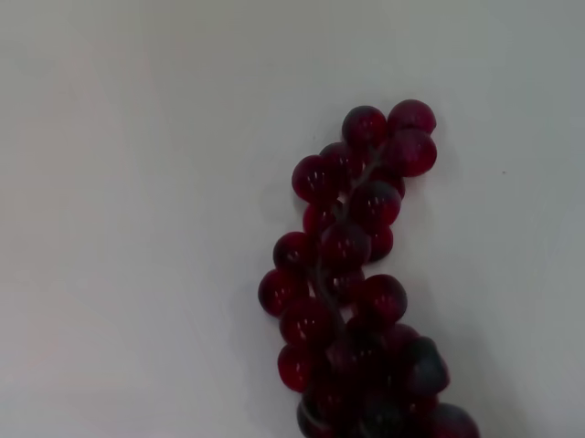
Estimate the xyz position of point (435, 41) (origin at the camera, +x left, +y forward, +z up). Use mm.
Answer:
(-59, 222, 72)

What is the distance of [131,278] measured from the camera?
0.701ft

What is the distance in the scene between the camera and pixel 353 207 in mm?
190

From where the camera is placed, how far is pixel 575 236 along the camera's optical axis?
0.198m

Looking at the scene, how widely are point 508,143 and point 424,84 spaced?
0.039 meters

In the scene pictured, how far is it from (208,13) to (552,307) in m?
0.178

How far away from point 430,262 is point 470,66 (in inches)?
3.14

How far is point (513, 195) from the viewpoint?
0.668ft

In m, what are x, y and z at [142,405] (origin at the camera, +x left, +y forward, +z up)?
(0.052, 0.201, -0.066)

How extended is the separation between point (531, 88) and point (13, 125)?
0.210 metres

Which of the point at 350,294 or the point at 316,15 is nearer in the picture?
the point at 350,294

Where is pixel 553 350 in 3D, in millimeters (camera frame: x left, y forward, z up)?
(-90, 190, -44)

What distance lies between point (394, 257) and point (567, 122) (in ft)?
0.269

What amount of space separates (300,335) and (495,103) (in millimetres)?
118

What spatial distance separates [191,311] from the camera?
8.19 inches

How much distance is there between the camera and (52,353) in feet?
0.686

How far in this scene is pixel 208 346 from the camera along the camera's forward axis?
0.668ft

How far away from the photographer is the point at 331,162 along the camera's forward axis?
0.194 metres

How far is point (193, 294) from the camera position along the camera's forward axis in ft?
0.688

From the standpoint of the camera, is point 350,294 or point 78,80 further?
point 78,80
